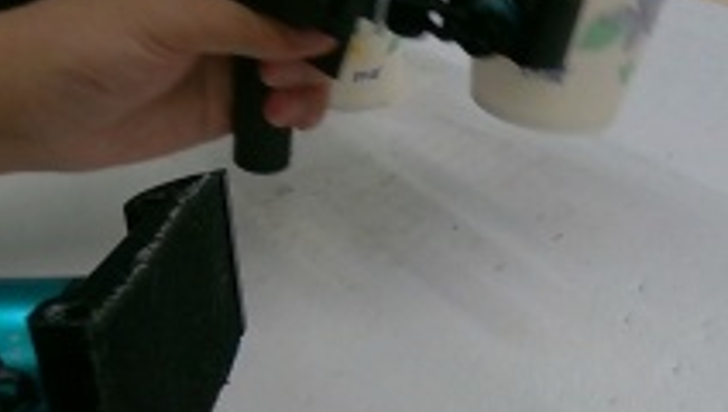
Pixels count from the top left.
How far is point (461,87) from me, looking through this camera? ~42.2 centimeters
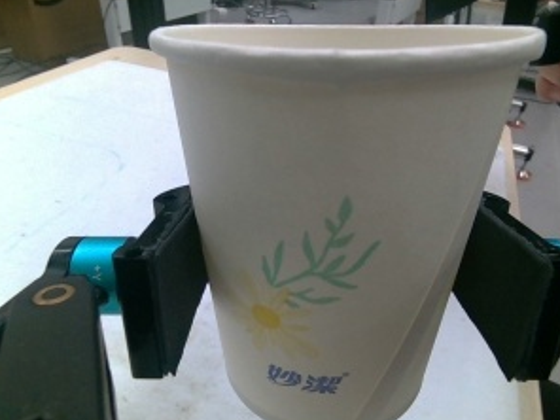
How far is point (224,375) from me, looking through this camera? ~20.1 centimeters
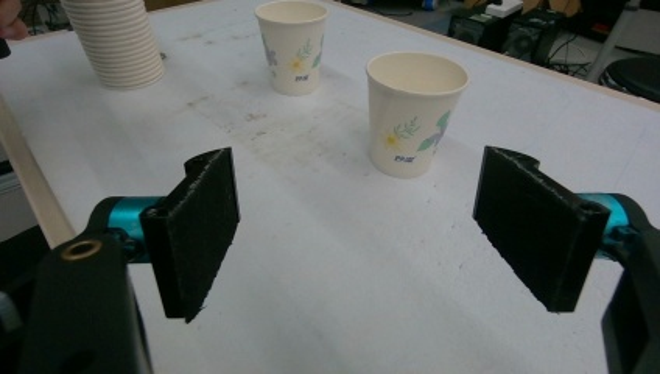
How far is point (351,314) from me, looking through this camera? ~19.4 centimeters
